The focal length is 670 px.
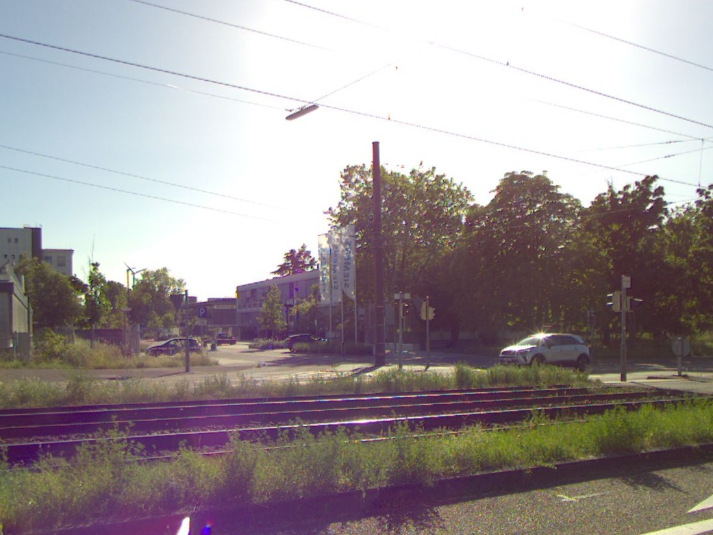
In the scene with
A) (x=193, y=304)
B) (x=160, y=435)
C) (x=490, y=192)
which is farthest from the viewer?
(x=490, y=192)

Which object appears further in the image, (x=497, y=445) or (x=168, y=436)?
(x=168, y=436)

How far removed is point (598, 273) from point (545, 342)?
817 inches

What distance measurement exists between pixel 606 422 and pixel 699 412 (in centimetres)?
267

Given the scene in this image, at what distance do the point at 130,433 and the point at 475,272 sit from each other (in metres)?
43.3

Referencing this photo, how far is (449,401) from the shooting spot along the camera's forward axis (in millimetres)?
13776

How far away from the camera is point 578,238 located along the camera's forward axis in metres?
48.9

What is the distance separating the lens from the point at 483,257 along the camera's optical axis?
4847 centimetres

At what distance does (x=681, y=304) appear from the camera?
61.5 m

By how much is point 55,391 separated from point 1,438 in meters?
4.22

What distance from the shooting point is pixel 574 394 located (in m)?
16.2

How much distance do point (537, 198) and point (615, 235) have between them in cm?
567

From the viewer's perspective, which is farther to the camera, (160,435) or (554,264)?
(554,264)

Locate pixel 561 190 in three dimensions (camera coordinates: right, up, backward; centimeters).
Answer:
(1438, 513, -5080)

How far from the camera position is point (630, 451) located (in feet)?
25.7

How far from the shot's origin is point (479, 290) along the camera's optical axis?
155 ft

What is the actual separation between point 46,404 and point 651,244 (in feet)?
164

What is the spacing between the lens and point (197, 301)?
35199 mm

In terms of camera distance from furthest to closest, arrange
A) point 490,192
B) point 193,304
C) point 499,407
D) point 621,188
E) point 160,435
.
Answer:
point 490,192, point 621,188, point 193,304, point 499,407, point 160,435

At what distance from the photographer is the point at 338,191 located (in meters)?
67.6

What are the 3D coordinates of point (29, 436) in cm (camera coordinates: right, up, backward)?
(-415, -204, -801)

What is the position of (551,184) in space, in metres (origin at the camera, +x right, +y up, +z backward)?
(14.00, 5.73, -52.08)

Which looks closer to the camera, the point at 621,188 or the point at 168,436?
the point at 168,436
